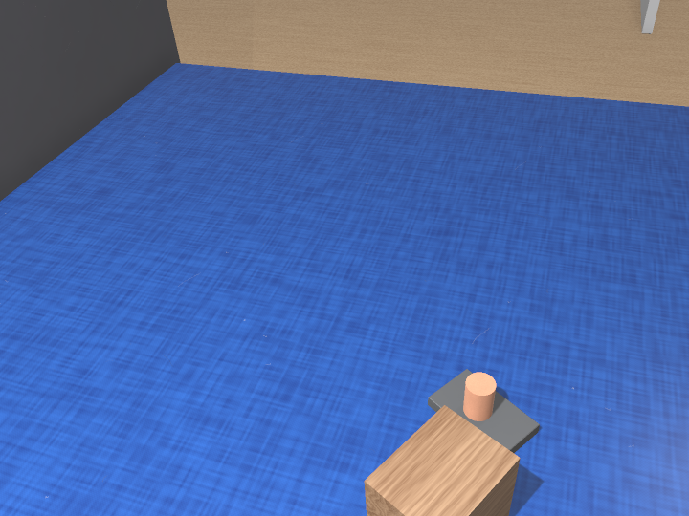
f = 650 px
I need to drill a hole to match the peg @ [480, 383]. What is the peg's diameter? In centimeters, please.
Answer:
2.2 centimeters
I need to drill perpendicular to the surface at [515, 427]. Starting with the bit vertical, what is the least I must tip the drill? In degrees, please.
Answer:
0 degrees
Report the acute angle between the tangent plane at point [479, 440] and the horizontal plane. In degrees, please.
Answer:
0 degrees
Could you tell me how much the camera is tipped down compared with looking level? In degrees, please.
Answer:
39 degrees
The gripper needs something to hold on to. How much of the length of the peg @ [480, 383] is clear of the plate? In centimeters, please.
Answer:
3.0 centimeters
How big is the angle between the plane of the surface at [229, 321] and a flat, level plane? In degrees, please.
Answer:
0 degrees
